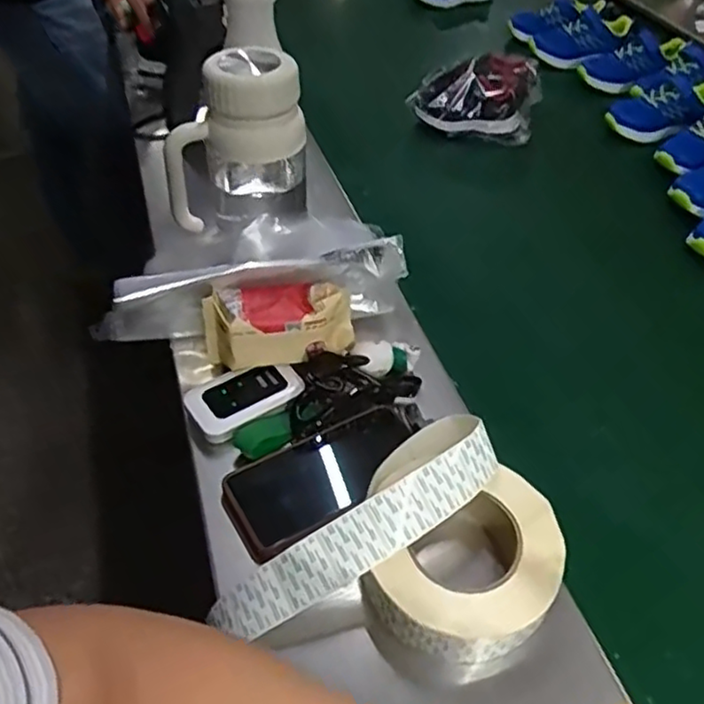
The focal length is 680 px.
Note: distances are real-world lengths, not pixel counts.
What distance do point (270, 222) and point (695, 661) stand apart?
533mm

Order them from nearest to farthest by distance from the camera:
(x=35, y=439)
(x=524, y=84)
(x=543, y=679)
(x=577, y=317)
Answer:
(x=543, y=679)
(x=577, y=317)
(x=524, y=84)
(x=35, y=439)

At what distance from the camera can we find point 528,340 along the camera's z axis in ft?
3.094

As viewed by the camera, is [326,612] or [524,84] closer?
[326,612]

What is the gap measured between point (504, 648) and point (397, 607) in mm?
78

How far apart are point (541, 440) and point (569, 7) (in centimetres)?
87.3

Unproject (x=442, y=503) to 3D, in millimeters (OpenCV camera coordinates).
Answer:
(63, 106, 478)

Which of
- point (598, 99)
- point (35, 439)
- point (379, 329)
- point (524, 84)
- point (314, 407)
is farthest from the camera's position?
point (35, 439)

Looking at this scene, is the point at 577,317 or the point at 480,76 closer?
the point at 577,317

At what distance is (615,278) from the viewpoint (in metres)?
0.895

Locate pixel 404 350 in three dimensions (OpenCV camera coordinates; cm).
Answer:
(4.8, -0.1, 62.9)

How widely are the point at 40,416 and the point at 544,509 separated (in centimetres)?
134.8

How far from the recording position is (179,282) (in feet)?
1.989

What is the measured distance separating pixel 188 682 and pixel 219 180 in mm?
570

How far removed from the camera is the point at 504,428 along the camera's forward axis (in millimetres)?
923

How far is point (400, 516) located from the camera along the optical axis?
46.8 cm

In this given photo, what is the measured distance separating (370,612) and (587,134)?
2.863ft

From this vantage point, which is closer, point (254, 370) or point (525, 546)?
point (525, 546)

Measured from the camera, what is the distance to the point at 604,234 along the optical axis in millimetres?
925

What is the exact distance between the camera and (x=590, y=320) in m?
0.903

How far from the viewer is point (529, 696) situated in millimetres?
446

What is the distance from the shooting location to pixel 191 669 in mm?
314

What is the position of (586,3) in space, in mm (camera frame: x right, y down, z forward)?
(447, -663, 1304)
